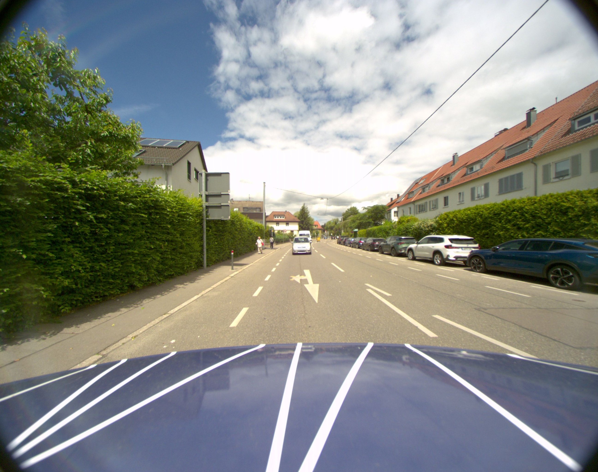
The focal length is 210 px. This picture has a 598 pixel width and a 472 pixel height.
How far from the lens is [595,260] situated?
5.54 m

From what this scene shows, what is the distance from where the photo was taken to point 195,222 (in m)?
8.76

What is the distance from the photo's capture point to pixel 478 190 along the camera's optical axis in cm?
2320

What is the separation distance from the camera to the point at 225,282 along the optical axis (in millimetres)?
7907

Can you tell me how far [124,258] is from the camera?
509cm

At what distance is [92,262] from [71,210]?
1.25 metres

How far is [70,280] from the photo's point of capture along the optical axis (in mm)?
4088

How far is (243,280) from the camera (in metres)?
8.37

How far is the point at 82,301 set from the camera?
4327 mm

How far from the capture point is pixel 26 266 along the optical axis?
324 cm

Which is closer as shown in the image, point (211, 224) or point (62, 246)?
point (62, 246)

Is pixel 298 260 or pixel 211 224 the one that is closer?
pixel 211 224

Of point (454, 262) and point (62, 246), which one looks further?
point (454, 262)

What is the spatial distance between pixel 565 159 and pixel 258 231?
25.6 m

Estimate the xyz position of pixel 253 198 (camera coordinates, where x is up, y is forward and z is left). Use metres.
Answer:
(10.15, 53.06, 11.80)

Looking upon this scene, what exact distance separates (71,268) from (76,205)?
1.23 meters

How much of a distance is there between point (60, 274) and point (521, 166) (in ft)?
93.7

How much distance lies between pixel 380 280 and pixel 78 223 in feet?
27.2

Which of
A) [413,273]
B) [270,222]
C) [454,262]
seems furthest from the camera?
[270,222]

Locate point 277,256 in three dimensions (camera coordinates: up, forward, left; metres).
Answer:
(-1.55, 18.16, 1.93)

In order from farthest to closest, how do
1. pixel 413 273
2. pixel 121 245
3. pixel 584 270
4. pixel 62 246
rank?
pixel 413 273, pixel 584 270, pixel 121 245, pixel 62 246

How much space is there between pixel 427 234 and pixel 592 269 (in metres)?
12.8

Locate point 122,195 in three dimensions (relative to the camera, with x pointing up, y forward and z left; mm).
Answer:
(1022, 4983, 4221)
